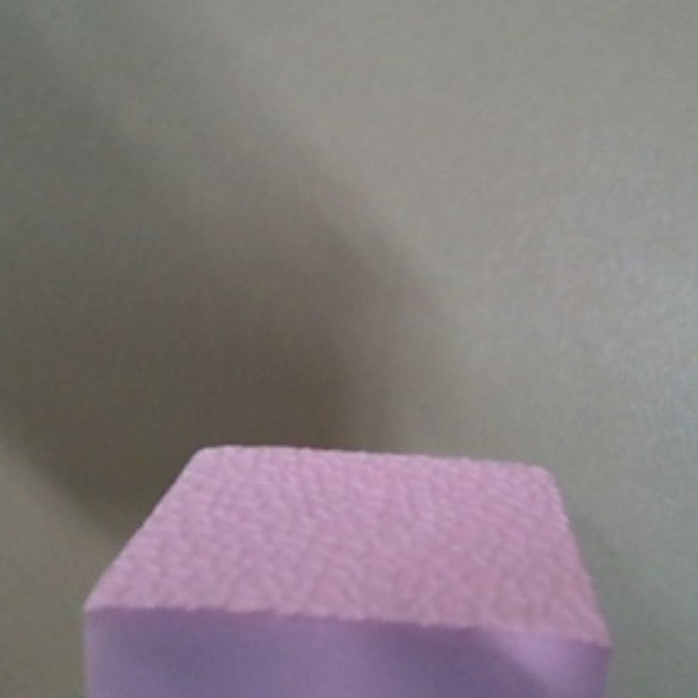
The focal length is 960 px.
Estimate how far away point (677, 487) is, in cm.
23.0
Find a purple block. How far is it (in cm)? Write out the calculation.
Location: (347, 647)
Edges: (89, 677), (603, 677)
Size in pixels = 603 - 89 = 514 px
True size: about 5.9 cm
Distance from the camera = focal length * true size / size in pixels = 960 * 5.9 / 514 = 11.0 cm
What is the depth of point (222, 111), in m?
0.203
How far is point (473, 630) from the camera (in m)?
0.107
